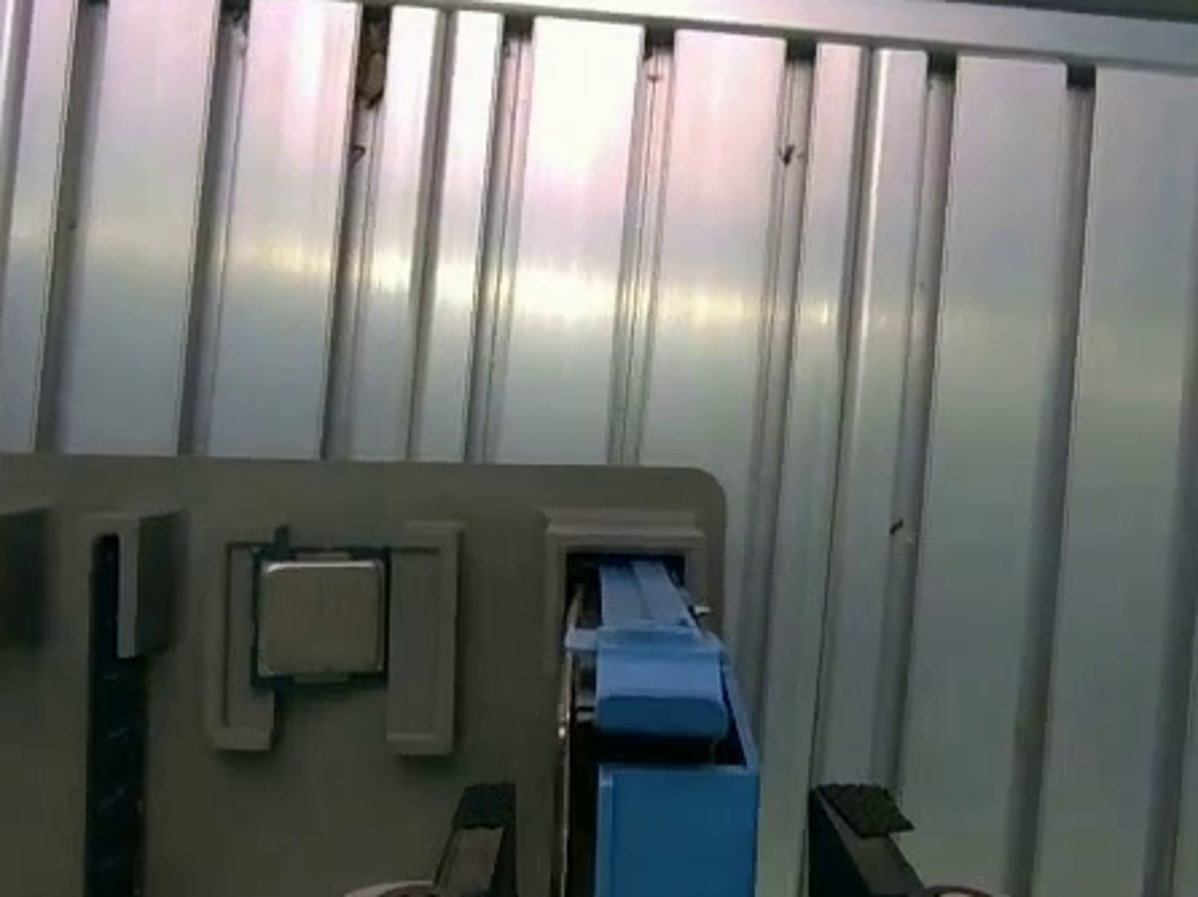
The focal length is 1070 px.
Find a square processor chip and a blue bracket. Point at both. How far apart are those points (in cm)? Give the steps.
Square processor chip: at (320, 621), depth ~ 27.7 cm
Blue bracket: at (675, 788), depth ~ 13.5 cm
Offset in the image plane ~ 8.2 cm
Depth offset = 27.7 - 13.5 = 14.2 cm
Straight-line distance = sqrt(offset in the image plane**2 + depth offset**2) = sqrt(8.2**2 + 14.2**2) = 16.4 cm
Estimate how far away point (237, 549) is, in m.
0.28
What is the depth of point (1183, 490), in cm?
29.8
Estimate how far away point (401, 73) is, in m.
0.30
